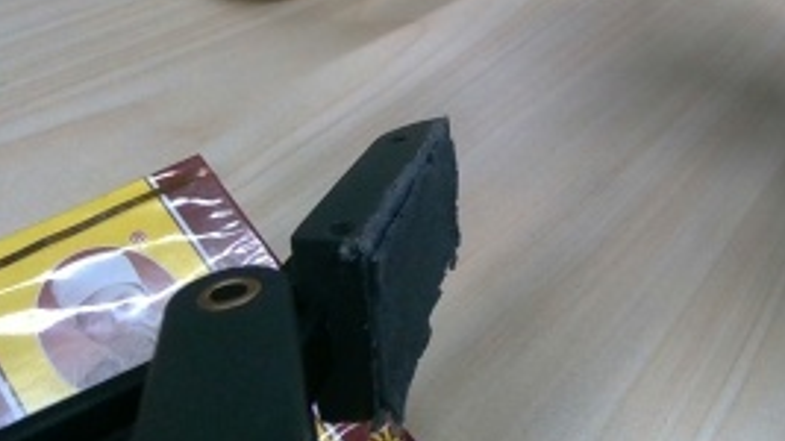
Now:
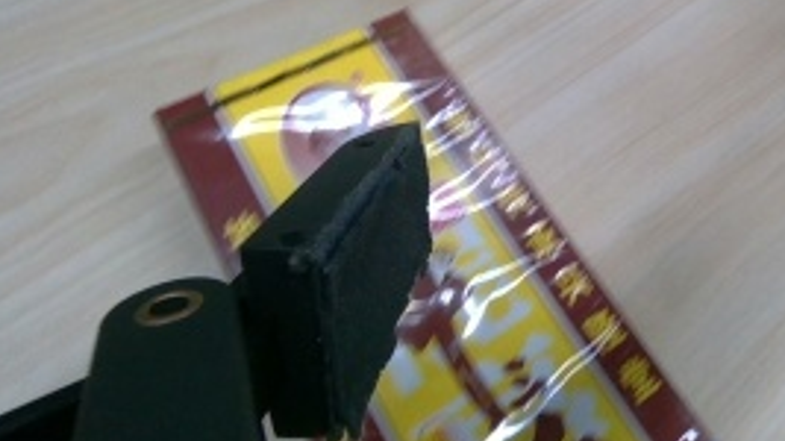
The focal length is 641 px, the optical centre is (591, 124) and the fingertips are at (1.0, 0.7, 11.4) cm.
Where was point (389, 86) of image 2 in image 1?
[176, 244]
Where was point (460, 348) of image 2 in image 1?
out of view
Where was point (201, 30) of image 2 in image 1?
out of view
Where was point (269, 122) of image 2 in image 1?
[21, 303]
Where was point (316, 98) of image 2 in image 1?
[82, 267]
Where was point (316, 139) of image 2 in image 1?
[81, 322]
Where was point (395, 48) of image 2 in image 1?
[184, 196]
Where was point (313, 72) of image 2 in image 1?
[80, 235]
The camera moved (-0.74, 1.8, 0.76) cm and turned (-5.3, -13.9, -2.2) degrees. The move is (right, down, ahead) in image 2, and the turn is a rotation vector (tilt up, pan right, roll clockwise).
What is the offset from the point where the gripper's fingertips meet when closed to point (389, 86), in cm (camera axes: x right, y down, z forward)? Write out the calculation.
Match in image 1: (176, 244)
Lens distortion: small
Without the rotation = (176, 244) rotated by (5.3, 13.9, 2.2) degrees = (371, 162)
Shift in y = 162 - 86 = 76 px
Pixels from centre = 162 - 124 = 38 px
Depth = (focal length · move down - pixels from centre · move ahead) / shift = (641 · 1.8 - 38 · 0.76) / 76 = (1153.8 - 28.88) / 76 = 1124.92 / 76 = 14.8 cm
Right of the camera = (x - centre x) · depth / focal length = (389 - 591) · 14.8 / 641 = -4.7 cm
Down from the camera = (y - centre y) · depth / focal length = (86 - 124) · 14.8 / 641 = -0.9 cm
From the fingertips = (right, down, depth) - fingertips = (-4.7, -0.9, 14.8) - (1.0, 0.7, 11.4) = (-5.7, -1.6, 3.4) cm
Between the fingers? no
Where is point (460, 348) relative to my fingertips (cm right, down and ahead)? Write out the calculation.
Match in image 1: out of view, so can't triangulate
Estimated depth ≈ 11.9 cm
Right of the camera = (x - centre x) · depth / focal length = (460 - 591) · 11.9 / 641 = -2.4 cm
Down from the camera = (y - centre y) · depth / focal length = (348 - 124) · 11.9 / 641 = 4.2 cm
From the fingertips = (right, down, depth) - fingertips = (-2.4, 4.2, 11.9) - (1.0, 0.7, 11.4) = (-3.4, 3.5, 0.5) cm
Between the fingers? no
